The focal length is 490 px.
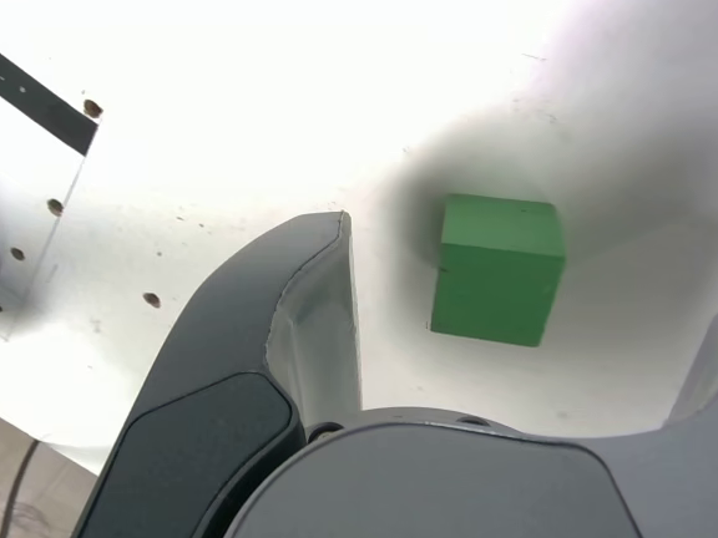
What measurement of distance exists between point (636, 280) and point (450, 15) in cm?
12.7

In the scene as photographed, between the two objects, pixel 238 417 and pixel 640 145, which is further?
pixel 640 145

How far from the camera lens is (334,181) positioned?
20.1cm

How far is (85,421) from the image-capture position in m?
0.351

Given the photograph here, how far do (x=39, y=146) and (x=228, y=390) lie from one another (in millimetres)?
213

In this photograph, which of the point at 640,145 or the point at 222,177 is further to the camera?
the point at 222,177

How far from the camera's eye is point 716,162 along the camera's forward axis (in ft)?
0.551

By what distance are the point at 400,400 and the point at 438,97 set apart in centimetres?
16.3

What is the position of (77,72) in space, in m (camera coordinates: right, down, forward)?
(-0.117, -0.082, 0.196)

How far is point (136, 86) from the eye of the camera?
194mm

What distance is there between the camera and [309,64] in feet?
0.577

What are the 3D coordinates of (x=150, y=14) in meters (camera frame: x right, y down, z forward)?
(-0.078, -0.095, 0.177)

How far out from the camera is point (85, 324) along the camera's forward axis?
0.288 m

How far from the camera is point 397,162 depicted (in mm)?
191

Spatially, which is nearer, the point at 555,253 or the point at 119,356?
the point at 555,253

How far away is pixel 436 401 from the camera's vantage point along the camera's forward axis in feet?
0.861

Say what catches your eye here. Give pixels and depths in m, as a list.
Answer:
- green cube (497, 268): 0.163 m
- narrow black strip (24, 85): 0.204 m

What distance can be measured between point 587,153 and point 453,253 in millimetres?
63
